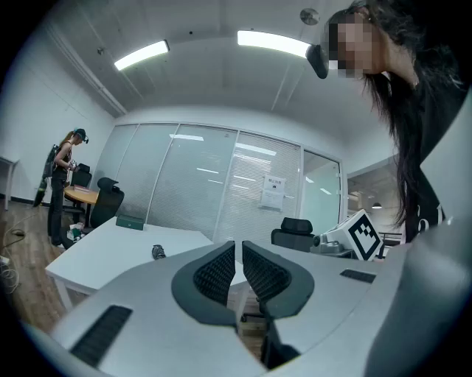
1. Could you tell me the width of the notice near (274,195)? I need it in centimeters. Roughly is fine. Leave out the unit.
34
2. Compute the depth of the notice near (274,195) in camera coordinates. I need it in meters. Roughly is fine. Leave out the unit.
1.52
